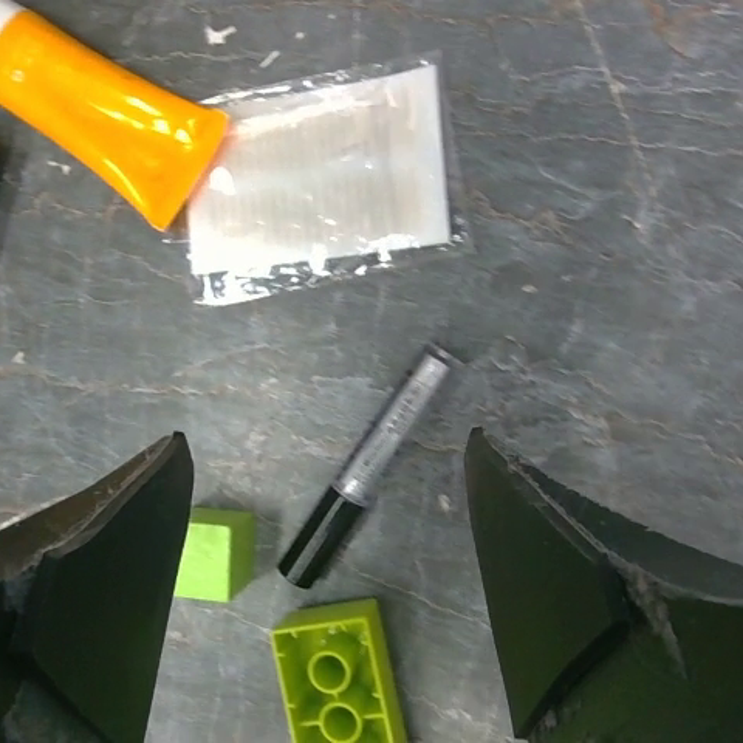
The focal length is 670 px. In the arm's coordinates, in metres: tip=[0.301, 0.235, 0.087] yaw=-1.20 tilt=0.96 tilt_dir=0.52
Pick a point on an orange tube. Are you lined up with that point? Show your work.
Orange tube: pixel (138, 132)
Spot straight below the gripper: (373, 437)
Offset right in the picture ≈ -0.080 m
Offset up in the picture ≈ 0.105 m
Picture right, in the arm's axes = (cos(yaw), sin(yaw)) = (cos(-1.20), sin(-1.20)) = (0.362, -0.932)
Picture up, in the arm's axes = (-sin(yaw), cos(yaw)) = (0.932, 0.362)
Move = offset right * picture right + offset up * picture up = -0.080 * (0.362, -0.932) + 0.105 * (0.932, 0.362) = (0.069, 0.113) m
Target = tip + move = (0.301, 0.235) + (0.069, 0.113) = (0.370, 0.348) m
Distance to move = sqrt(0.069^2 + 0.113^2) = 0.132 m
Lined up (within 0.02 m)? 0.132 >= 0.02, so no
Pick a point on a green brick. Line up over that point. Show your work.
Green brick: pixel (330, 643)
Spot straight below the gripper: (373, 437)
Offset right in the picture ≈ -0.013 m
Offset up in the picture ≈ -0.065 m
Picture right, in the arm's axes = (cos(yaw), sin(yaw)) = (cos(-1.20), sin(-1.20)) = (0.362, -0.932)
Picture up, in the arm's axes = (-sin(yaw), cos(yaw)) = (0.932, 0.362)
Move = offset right * picture right + offset up * picture up = -0.013 * (0.362, -0.932) + (-0.065) * (0.932, 0.362) = (-0.065, -0.011) m
Target = tip + move = (0.301, 0.235) + (-0.065, -0.011) = (0.236, 0.224) m
Distance to move = sqrt((-0.065)^2 + (-0.011)^2) = 0.066 m
Lined up before the move (within 0.02 m)? 0.066 >= 0.02, so no
